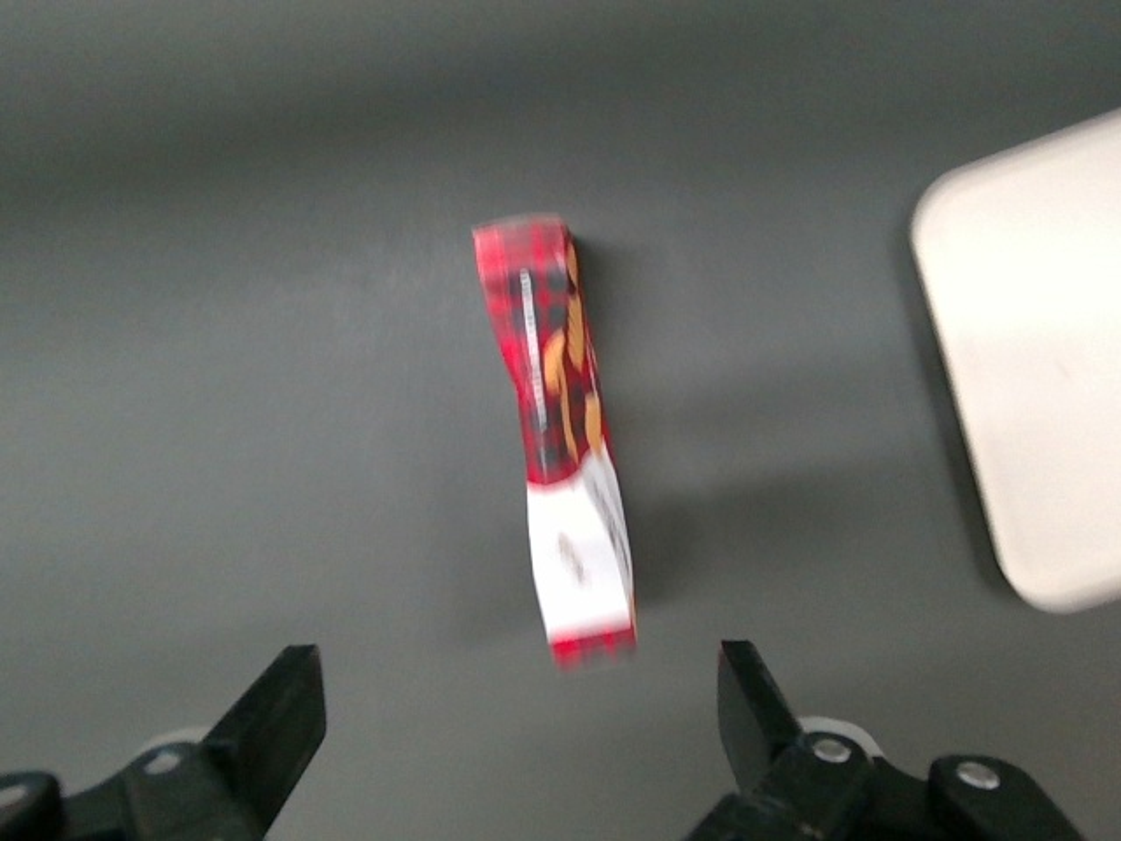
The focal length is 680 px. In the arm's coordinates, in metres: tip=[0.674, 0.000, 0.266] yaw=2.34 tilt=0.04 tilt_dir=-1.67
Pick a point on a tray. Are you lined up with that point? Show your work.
Tray: pixel (1034, 367)
Spot straight below the gripper: (546, 500)
Error right in the picture ≈ 0.286 m
Error up in the picture ≈ 0.055 m
Picture right, in the arm's axes = (cos(yaw), sin(yaw)) = (cos(2.34), sin(2.34)) = (-0.696, 0.718)
Picture up, in the arm's axes = (-sin(yaw), cos(yaw)) = (-0.718, -0.696)
Move = error right · picture right + error up · picture up = 0.286 · (-0.696, 0.718) + 0.055 · (-0.718, -0.696) = (-0.239, 0.167) m
Goal = tip + move = (0.674, 0.000) + (-0.239, 0.167) = (0.435, 0.167) m
Distance to move = √((-0.239)² + 0.167²) = 0.292 m
Lined up (within 0.02 m)? 0.292 ≥ 0.02, so no
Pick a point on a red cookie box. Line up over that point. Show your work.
Red cookie box: pixel (564, 456)
Spot straight below the gripper: (546, 500)
Error right in the picture ≈ 0.008 m
Error up in the picture ≈ 0.020 m
Picture right, in the arm's axes = (cos(yaw), sin(yaw)) = (cos(2.34), sin(2.34)) = (-0.696, 0.718)
Picture up, in the arm's axes = (-sin(yaw), cos(yaw)) = (-0.718, -0.696)
Move = error right · picture right + error up · picture up = 0.008 · (-0.696, 0.718) + 0.020 · (-0.718, -0.696) = (-0.020, -0.008) m
Goal = tip + move = (0.674, 0.000) + (-0.020, -0.008) = (0.654, -0.008) m
Distance to move = √((-0.020)² + (-0.008)²) = 0.022 m
Lined up already (within 0.02 m)? 0.022 ≥ 0.02, so no
